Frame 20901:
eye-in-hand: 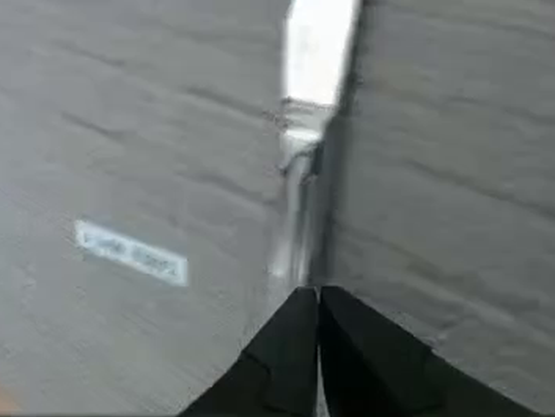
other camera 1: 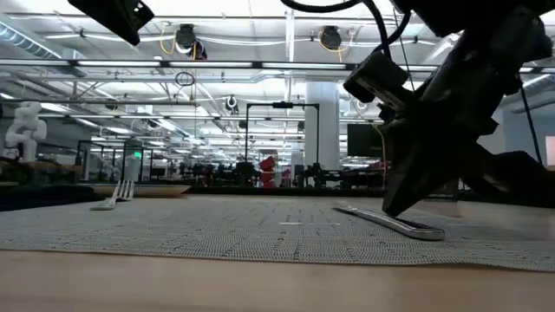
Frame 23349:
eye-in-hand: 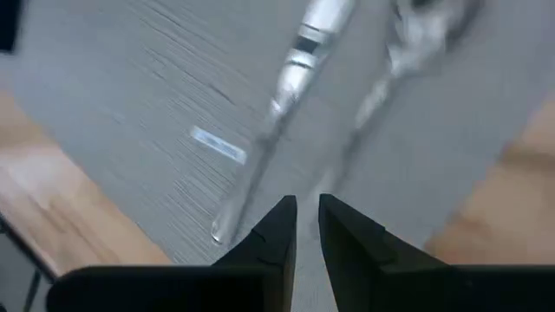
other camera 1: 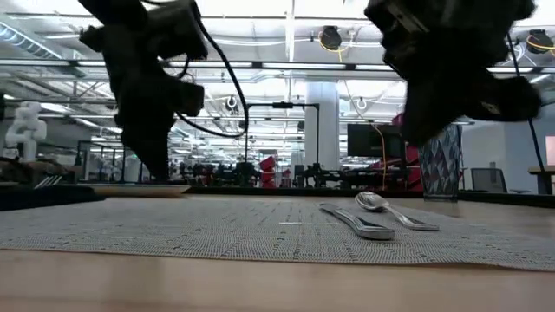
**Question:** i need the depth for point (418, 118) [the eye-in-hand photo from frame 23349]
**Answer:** 150 mm

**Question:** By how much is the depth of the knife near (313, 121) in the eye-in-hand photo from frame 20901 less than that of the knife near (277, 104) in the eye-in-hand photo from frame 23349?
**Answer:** 75 mm

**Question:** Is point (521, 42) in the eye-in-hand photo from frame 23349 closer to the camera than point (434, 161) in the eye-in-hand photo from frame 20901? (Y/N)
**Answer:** N

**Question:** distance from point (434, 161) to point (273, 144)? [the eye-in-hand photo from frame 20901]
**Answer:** 35 mm

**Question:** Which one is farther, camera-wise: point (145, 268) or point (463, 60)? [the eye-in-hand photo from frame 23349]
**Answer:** point (463, 60)

